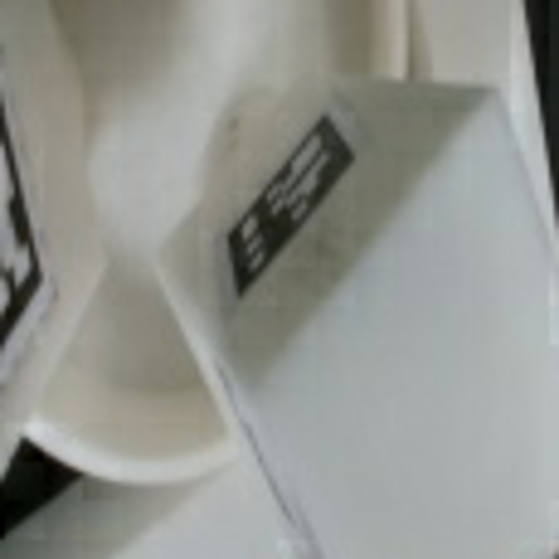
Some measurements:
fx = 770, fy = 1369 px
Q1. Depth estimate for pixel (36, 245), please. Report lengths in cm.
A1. 12.9 cm

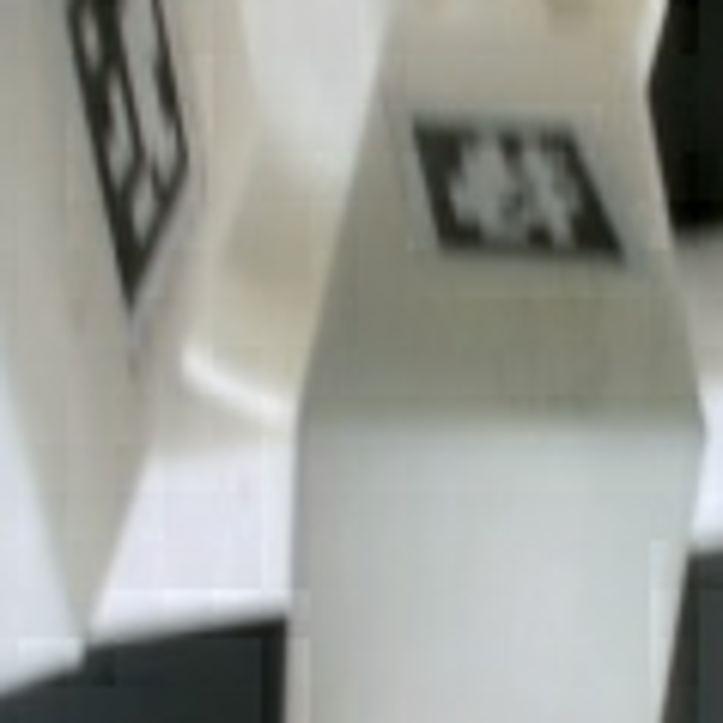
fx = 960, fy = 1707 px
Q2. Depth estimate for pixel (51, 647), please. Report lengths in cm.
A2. 9.4 cm

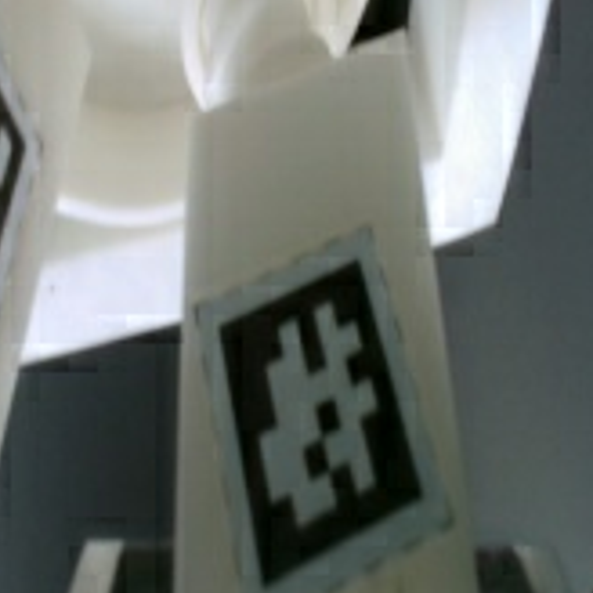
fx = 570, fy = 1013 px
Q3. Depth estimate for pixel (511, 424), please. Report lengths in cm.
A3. 28.8 cm

